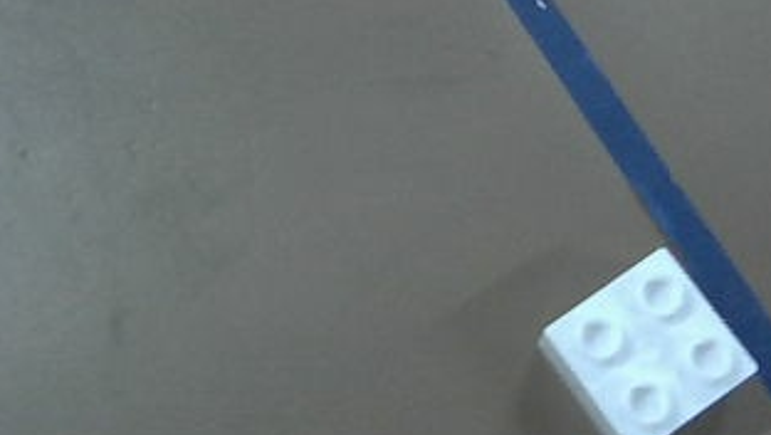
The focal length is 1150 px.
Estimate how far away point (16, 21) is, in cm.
29.0
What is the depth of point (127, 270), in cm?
26.9
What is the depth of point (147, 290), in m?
0.268
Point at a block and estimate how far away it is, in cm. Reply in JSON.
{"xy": [653, 354], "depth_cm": 23.8}
